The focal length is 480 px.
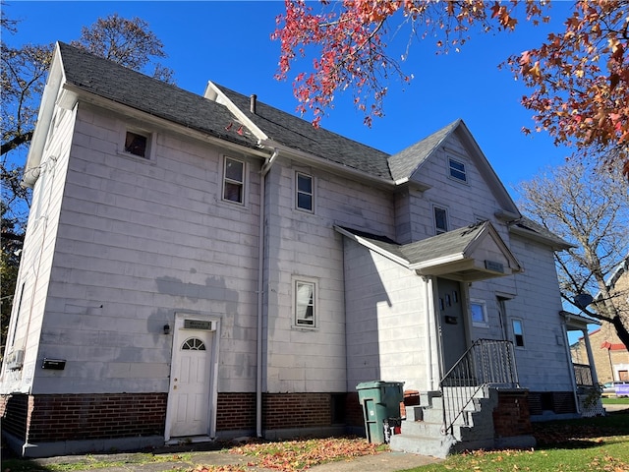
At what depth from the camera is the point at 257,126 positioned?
13062mm

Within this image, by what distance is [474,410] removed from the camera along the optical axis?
8648 mm

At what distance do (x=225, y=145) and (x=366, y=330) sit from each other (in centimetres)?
593

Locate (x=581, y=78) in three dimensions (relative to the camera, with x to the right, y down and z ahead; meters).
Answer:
(4.02, -2.38, 7.22)

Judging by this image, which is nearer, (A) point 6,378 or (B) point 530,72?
(B) point 530,72

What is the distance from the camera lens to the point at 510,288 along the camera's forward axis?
1667 cm

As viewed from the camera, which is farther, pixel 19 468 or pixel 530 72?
pixel 19 468

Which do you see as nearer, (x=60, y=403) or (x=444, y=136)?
(x=60, y=403)

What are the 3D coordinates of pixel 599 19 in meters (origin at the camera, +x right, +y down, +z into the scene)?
(3.61, -2.75, 6.08)

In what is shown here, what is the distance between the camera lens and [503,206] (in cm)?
1780

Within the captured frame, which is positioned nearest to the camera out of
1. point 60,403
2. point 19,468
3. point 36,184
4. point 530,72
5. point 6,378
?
point 530,72

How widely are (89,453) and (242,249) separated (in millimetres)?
5351

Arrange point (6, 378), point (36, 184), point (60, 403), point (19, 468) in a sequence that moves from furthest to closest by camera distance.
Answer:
point (36, 184) → point (6, 378) → point (60, 403) → point (19, 468)

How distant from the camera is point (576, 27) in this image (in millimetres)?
6000

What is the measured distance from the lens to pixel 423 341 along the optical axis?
10.9 metres

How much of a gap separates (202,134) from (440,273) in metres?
6.58

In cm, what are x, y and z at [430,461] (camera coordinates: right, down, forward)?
(188, 364, 773)

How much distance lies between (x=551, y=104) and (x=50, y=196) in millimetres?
10630

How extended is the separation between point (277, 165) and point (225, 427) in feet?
21.6

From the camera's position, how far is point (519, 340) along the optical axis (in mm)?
16969

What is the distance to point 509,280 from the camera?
660 inches

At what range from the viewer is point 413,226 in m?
14.7

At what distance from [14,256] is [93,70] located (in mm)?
12049
